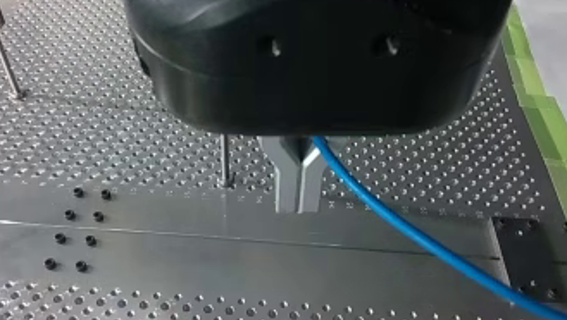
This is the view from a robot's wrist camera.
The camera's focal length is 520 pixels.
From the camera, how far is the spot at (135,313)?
About 18.6 inches
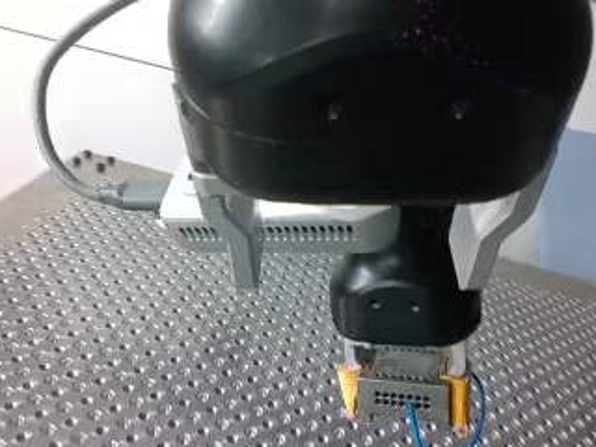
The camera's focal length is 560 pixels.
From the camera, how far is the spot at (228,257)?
About 22.9 inches
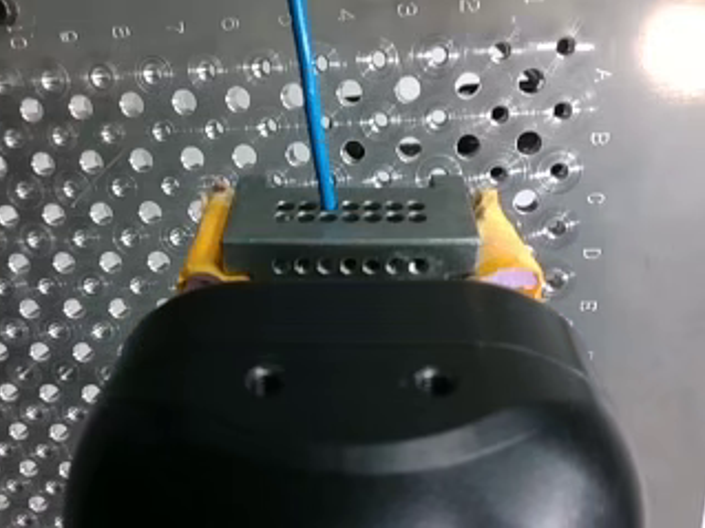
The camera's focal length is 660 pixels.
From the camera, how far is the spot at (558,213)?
About 9.3 inches
